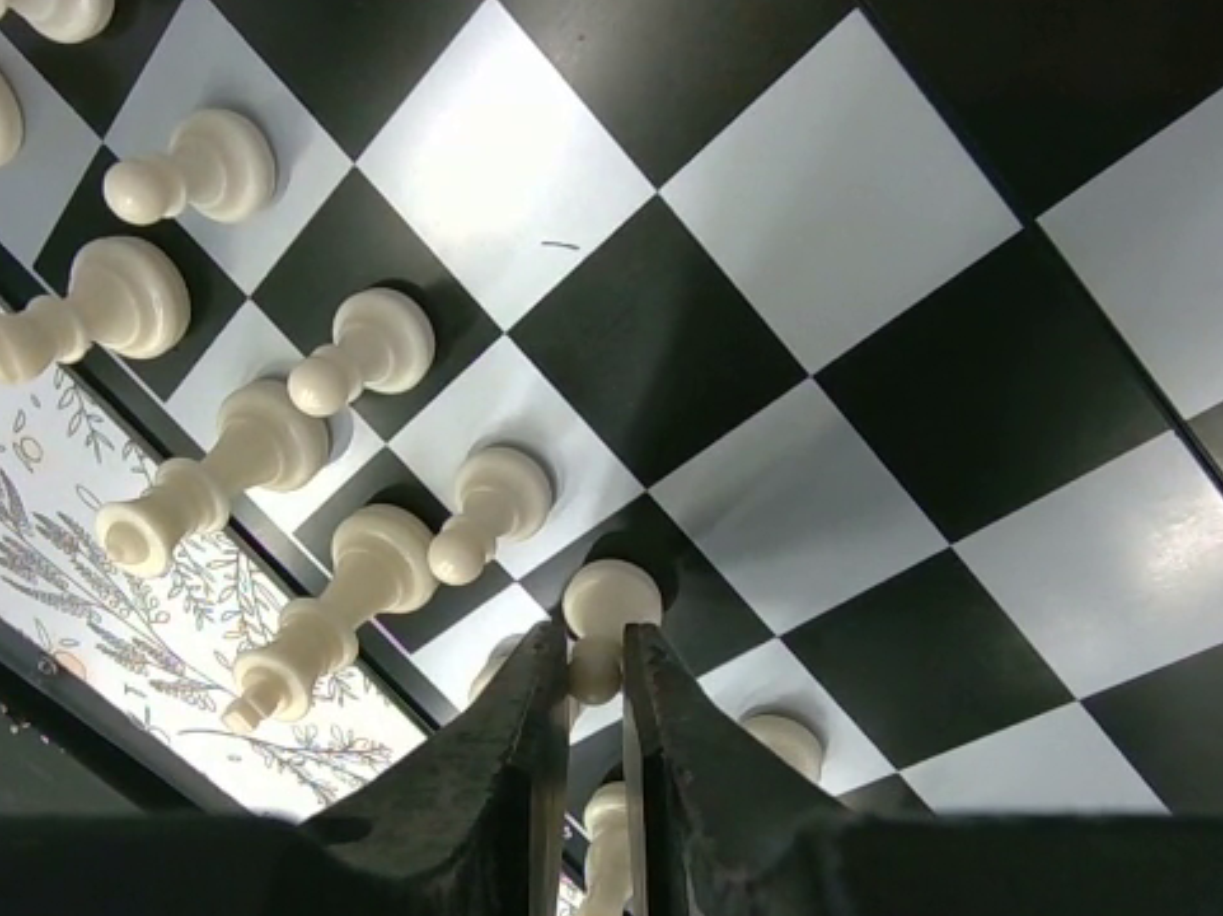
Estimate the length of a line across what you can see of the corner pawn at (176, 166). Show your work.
True span: about 2.3 cm
Edge pixels: (109, 169), (272, 164)
Span in pixels = sqrt((272 - 109)^2 + (169 - 164)^2) = 163 px
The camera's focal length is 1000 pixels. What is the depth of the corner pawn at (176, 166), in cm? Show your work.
Depth = focal length * true span / span in pixels = 1000 * 2.3 / 163 = 14.1 cm
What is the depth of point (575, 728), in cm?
18.3
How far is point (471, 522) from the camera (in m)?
0.15
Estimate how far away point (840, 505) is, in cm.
14.2
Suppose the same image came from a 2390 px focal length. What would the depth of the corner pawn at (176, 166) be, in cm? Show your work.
Depth = focal length * true span / span in pixels = 2390 * 2.3 / 163 = 33.7 cm
